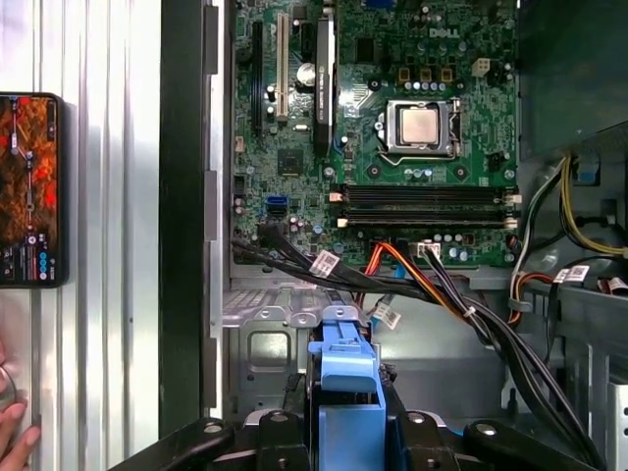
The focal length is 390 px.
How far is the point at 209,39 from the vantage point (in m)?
0.17

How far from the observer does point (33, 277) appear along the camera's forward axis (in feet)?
1.07

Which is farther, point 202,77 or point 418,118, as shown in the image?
point 418,118

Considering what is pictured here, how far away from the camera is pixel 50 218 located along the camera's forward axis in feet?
1.07

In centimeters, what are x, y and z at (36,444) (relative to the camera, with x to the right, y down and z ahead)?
(-24.5, 18.1, 33.9)

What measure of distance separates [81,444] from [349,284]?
28.6cm

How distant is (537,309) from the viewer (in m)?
0.30

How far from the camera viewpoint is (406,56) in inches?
13.08

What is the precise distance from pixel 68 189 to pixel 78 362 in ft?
0.50

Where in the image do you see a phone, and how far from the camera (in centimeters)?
[29,187], 32.5 centimeters

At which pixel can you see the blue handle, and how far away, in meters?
(343,388), 0.123 meters

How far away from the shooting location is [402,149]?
32.7cm

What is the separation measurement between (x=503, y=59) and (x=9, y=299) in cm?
48.2

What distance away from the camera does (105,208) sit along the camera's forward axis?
34.1 centimetres

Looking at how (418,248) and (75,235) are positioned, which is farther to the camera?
(75,235)

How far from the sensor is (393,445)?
0.360ft

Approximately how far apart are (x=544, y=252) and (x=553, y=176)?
68mm

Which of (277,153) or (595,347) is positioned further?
(277,153)

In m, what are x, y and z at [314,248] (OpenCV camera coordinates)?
(0.000, 0.007, 0.326)
